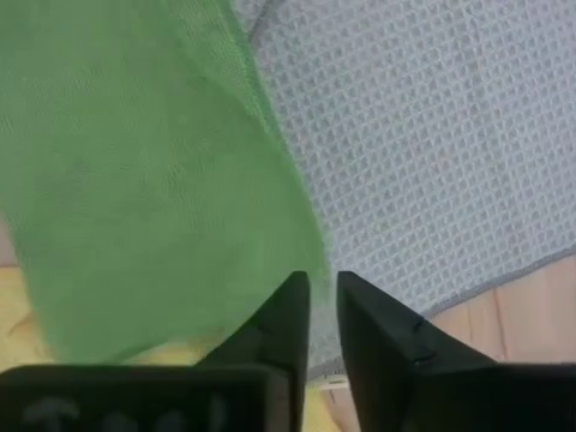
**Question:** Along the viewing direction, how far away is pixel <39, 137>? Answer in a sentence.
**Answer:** Judging by eye, pixel <39, 137> is 7.7 inches from the camera.

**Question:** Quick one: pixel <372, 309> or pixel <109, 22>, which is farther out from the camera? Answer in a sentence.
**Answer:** In this photo, of pixel <109, 22> and pixel <372, 309>, the more distant one is pixel <109, 22>.

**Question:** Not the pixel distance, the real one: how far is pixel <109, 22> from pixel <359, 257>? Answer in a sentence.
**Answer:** The direct distance between pixel <109, 22> and pixel <359, 257> works out to 7.2 inches.

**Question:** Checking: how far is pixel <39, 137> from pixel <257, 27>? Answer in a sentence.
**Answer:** A straight line from pixel <39, 137> to pixel <257, 27> would be 5.0 inches long.

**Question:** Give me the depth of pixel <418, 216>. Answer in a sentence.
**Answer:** The distance from the camera to pixel <418, 216> comes out to 9.1 inches.

